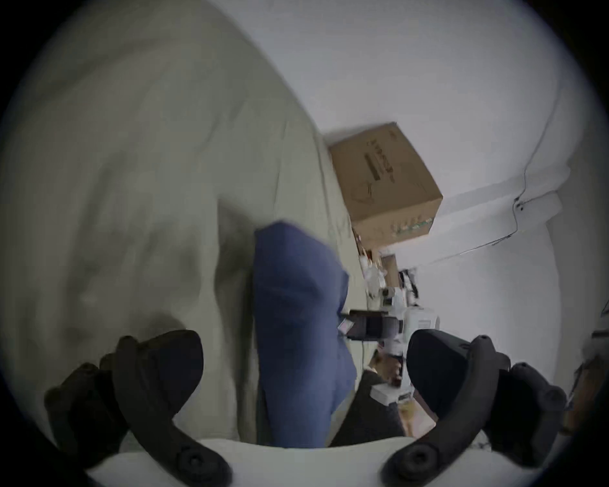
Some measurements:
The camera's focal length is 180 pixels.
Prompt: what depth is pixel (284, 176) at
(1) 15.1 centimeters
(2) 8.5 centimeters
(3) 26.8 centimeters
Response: 3

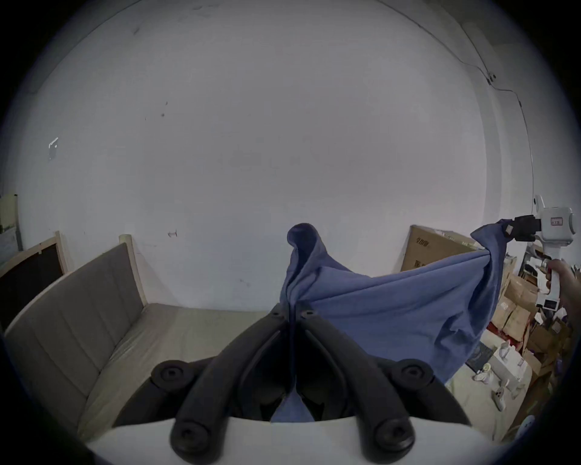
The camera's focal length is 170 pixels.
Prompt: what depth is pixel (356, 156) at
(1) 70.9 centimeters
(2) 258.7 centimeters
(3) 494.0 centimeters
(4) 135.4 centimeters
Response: 1

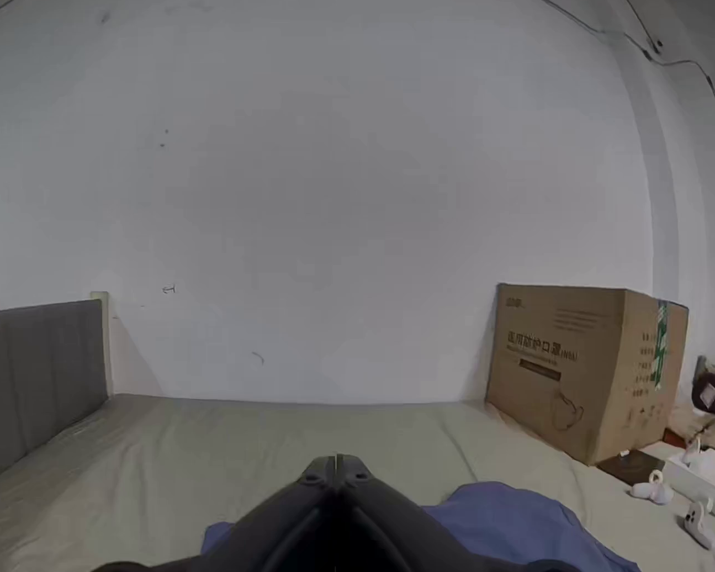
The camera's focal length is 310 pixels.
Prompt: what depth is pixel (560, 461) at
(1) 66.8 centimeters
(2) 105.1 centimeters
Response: 1

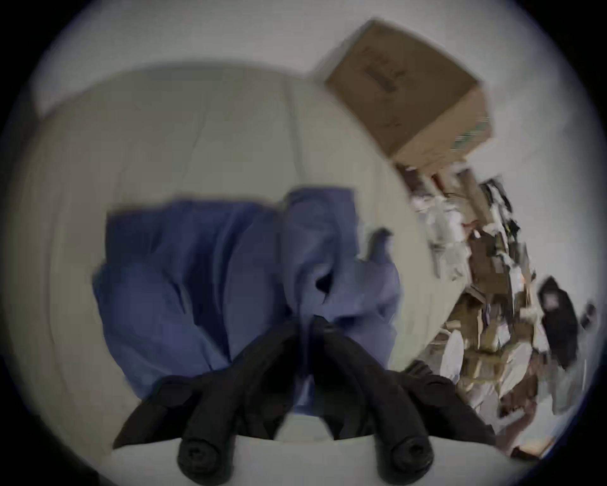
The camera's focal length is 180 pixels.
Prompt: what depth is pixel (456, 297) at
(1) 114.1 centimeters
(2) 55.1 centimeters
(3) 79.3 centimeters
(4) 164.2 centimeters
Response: 2

